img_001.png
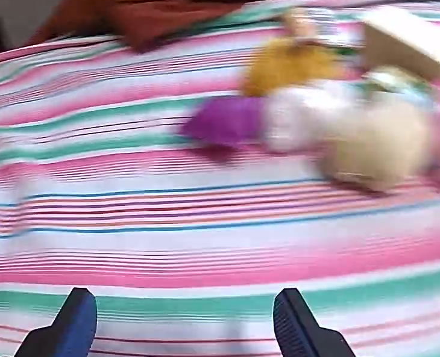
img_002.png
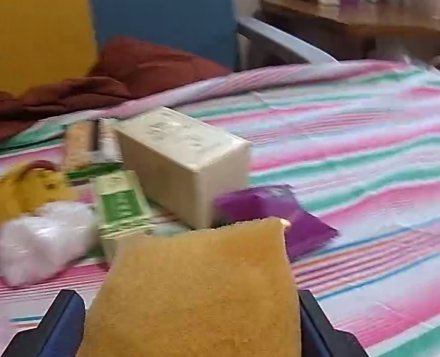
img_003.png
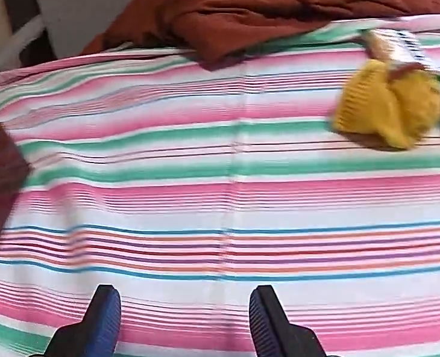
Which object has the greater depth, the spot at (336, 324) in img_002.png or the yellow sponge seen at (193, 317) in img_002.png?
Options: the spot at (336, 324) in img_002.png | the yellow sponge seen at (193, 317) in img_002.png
the spot at (336, 324) in img_002.png
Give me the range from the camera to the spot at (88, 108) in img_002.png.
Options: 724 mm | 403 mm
403 mm
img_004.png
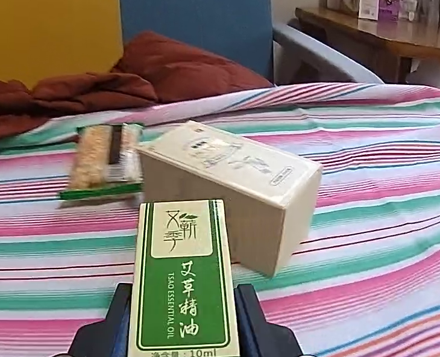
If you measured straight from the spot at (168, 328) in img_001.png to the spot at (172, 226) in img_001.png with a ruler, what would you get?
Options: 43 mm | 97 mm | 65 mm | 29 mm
65 mm
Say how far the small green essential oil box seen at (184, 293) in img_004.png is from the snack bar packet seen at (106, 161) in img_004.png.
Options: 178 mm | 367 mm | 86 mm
178 mm
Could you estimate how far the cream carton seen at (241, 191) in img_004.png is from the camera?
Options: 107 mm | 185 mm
185 mm
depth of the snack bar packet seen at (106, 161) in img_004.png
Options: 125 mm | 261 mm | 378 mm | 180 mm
261 mm
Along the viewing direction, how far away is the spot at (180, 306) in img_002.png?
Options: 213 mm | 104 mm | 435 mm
104 mm
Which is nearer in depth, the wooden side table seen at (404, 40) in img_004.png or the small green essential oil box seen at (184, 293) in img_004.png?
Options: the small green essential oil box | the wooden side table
the small green essential oil box
